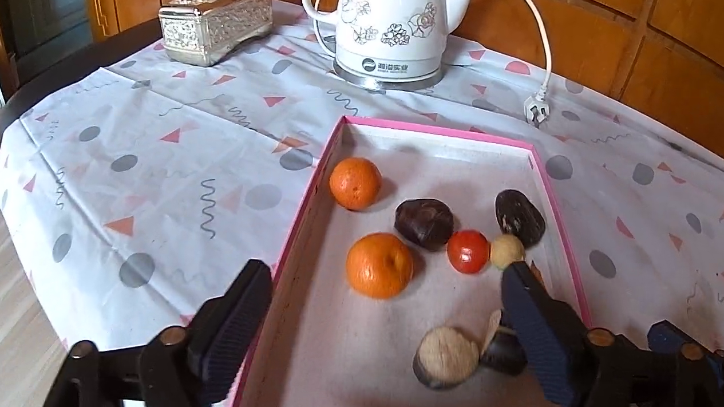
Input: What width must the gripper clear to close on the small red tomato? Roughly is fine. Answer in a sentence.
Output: I'd say 0.03 m.
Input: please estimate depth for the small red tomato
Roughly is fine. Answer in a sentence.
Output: The camera is 0.22 m from the small red tomato.
